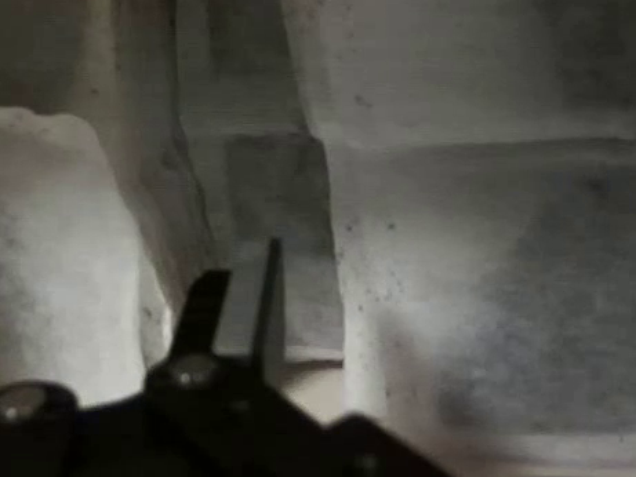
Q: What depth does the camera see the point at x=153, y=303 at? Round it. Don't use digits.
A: Seven inches
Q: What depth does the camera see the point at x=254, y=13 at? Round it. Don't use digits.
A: Seven inches
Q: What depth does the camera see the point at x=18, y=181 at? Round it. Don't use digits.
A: Seven inches
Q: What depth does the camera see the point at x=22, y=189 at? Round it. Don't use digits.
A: Seven inches
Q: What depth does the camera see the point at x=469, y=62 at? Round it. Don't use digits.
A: Six inches
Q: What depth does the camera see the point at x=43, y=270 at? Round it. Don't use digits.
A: Seven inches
